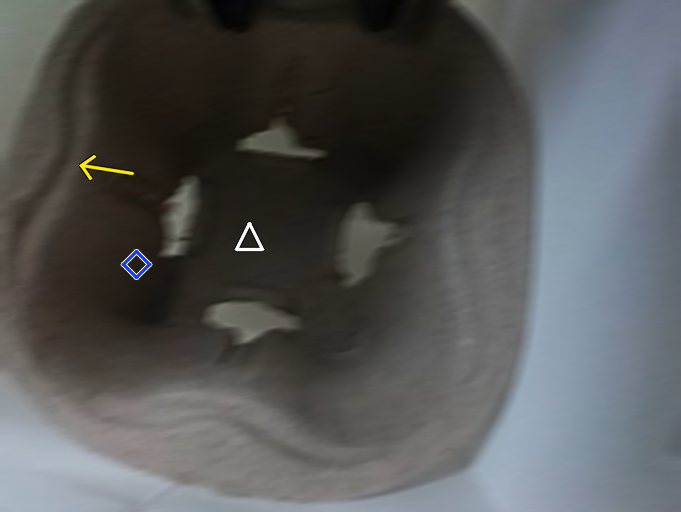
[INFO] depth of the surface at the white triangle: 118mm
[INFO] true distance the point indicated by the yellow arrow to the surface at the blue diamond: 29mm
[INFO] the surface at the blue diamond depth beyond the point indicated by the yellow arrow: 20mm
